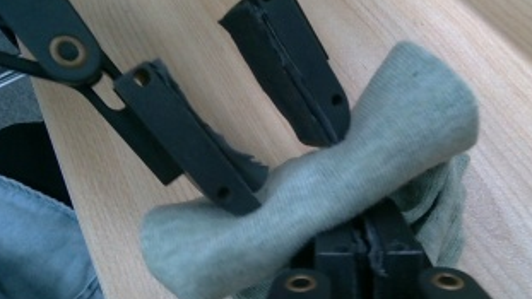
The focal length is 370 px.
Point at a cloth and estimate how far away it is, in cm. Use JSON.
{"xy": [211, 252], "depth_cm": 7.2}
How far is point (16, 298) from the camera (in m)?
0.222
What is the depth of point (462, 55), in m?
0.146
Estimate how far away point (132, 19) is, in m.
0.177
